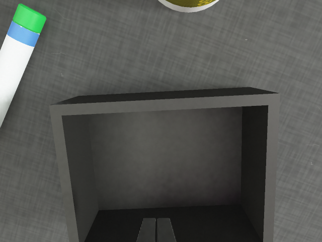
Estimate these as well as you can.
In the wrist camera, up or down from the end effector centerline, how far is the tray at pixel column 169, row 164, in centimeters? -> 0.4cm up relative to the gripper axis.
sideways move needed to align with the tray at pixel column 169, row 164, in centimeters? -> 0.9cm right.
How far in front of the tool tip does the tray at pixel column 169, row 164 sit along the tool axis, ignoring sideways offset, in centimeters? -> Around 7.6cm forward.
